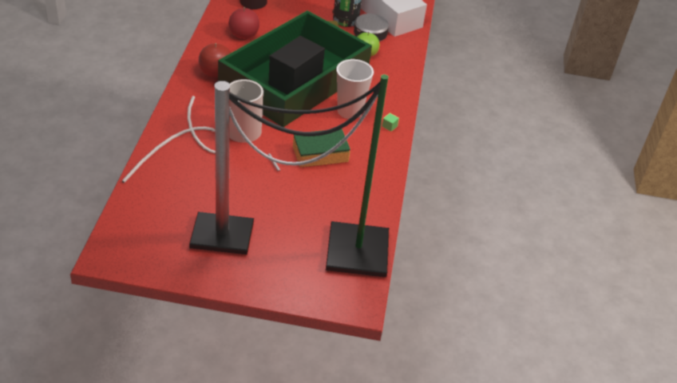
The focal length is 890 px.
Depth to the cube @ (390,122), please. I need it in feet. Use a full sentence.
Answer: The distance from the camera to the cube @ (390,122) is 6.4 ft.
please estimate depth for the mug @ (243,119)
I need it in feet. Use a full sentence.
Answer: Looking through the camera, the mug @ (243,119) is about 6.1 ft away.
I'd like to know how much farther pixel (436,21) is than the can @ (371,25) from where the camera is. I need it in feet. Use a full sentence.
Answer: In this image, pixel (436,21) is behind the can @ (371,25) by roughly 5.3 ft.
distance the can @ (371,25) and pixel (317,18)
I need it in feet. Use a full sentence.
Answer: The 3D distance between the can @ (371,25) and pixel (317,18) comes to 0.5 ft.
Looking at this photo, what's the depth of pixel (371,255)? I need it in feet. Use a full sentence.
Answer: Pixel (371,255) is at a depth of 5.5 ft.
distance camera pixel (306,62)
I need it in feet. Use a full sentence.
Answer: Pixel (306,62) is at a depth of 6.5 ft.
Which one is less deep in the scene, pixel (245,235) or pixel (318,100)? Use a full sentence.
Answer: When pixel (245,235) and pixel (318,100) are compared by distance to the camera, the closer is pixel (245,235).
